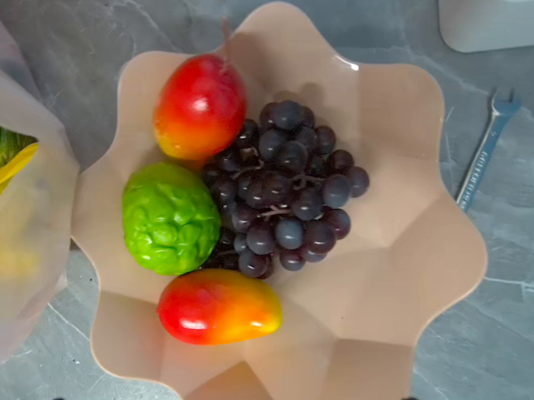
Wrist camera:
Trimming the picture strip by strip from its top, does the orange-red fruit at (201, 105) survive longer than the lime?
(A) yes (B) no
(B)

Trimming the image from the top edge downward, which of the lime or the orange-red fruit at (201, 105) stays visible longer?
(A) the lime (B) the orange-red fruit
(A)

